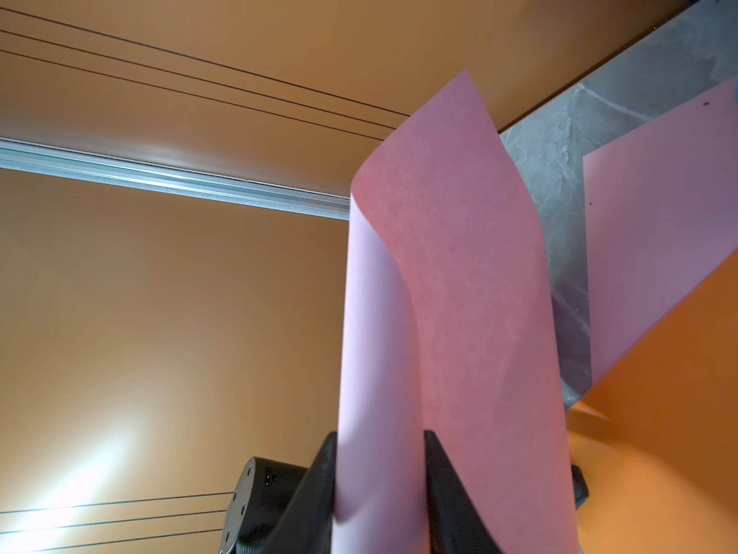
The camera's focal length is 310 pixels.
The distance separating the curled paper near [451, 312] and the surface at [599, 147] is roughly 19.1 centimeters.
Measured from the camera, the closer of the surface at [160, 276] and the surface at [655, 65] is the surface at [655, 65].
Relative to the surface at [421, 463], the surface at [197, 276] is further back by 62.1 centimeters.
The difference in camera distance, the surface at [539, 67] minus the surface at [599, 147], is 4.2 centimeters.
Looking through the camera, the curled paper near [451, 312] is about 12.2 centimeters away.
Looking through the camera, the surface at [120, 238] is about 65.9 centimeters away.
